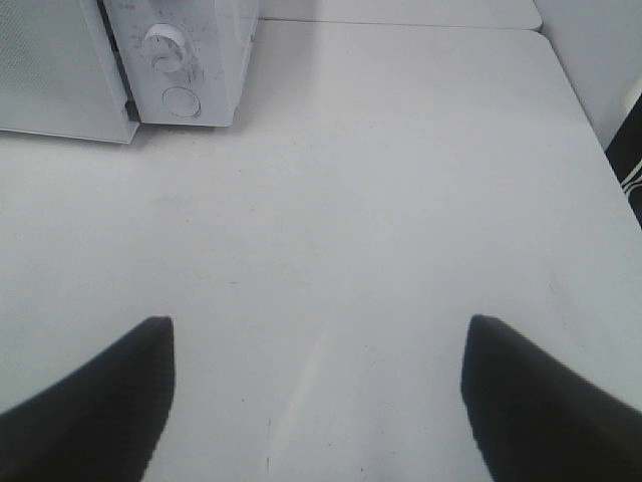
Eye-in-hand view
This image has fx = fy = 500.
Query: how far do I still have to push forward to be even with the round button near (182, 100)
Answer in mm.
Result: 399 mm.
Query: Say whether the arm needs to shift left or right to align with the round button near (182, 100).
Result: Left.
